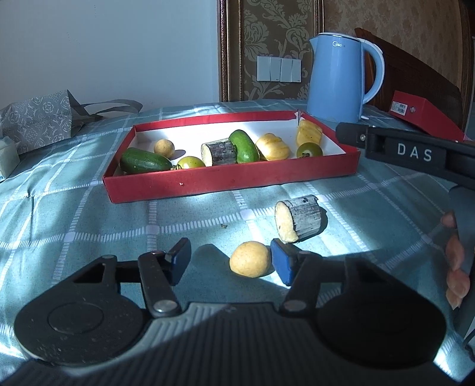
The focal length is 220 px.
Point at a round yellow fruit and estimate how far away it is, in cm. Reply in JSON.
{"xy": [249, 260], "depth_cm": 14.3}
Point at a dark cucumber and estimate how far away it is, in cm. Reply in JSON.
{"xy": [136, 161], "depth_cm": 24.6}
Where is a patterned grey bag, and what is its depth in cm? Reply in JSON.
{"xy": [55, 118], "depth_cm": 37.8}
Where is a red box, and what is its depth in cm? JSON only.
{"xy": [124, 188], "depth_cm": 21.1}
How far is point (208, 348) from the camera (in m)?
0.043
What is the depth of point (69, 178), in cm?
26.9
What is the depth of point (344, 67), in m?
0.424
